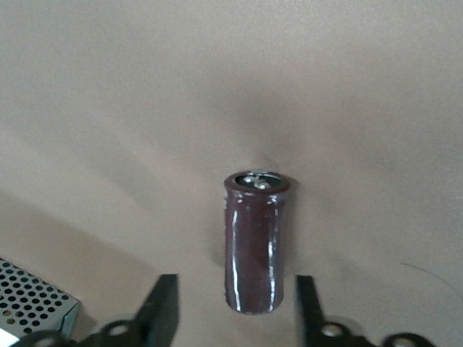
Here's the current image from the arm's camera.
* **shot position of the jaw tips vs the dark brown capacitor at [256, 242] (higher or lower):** lower
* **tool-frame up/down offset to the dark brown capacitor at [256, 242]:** 0.03 metres up
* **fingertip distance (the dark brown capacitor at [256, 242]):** 0.03 metres
